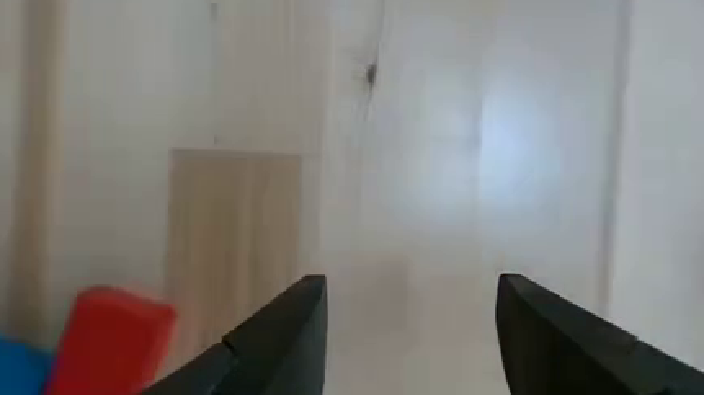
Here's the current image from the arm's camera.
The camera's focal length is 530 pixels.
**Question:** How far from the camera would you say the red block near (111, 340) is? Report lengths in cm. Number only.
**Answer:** 13.5

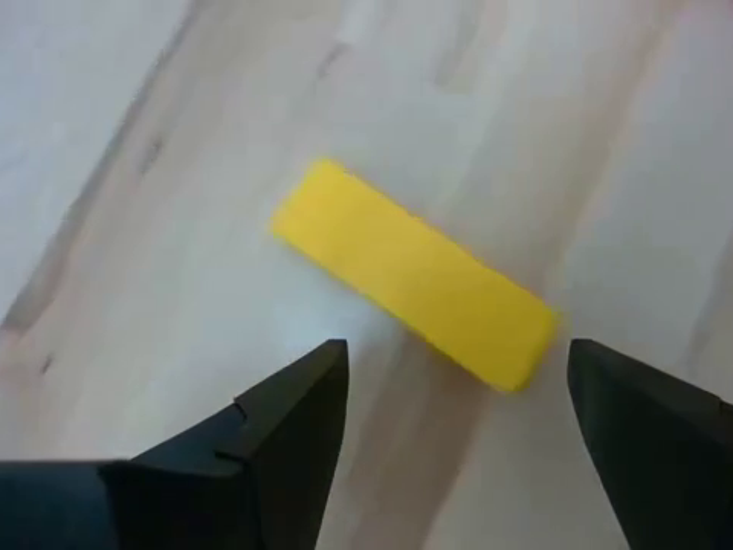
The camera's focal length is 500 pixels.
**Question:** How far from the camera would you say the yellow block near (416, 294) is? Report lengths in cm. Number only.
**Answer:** 12.2

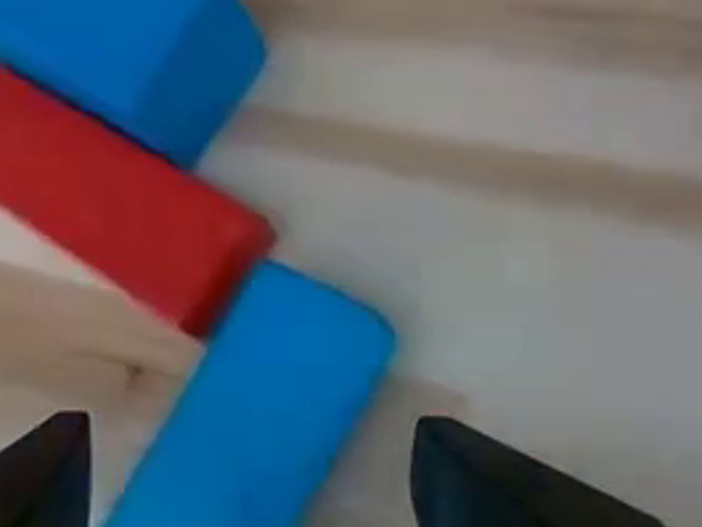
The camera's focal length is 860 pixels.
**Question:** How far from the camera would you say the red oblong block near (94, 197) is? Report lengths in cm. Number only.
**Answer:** 15.2

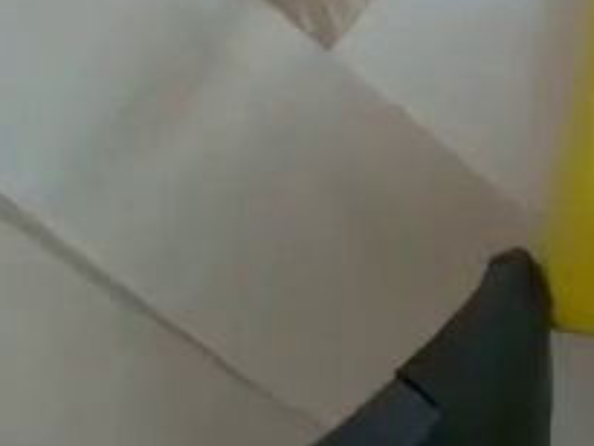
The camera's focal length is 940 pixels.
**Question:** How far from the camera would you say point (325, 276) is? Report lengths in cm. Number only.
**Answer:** 13.9

